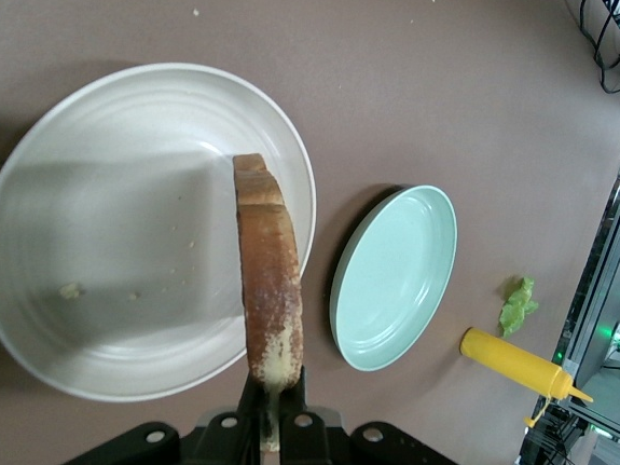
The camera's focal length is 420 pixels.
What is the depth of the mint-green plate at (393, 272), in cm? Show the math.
Real size: about 19.5 cm
Edge pixels: (352, 365), (431, 187)
Size in the image = sqrt((431 - 352)^2 + (365 - 187)^2) = 195 px
Distance = focal length * real size / size in the image = 420 * 19.5 / 195 = 42.0 cm
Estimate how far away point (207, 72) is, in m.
0.235
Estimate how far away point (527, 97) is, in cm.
56.9
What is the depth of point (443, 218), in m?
0.458
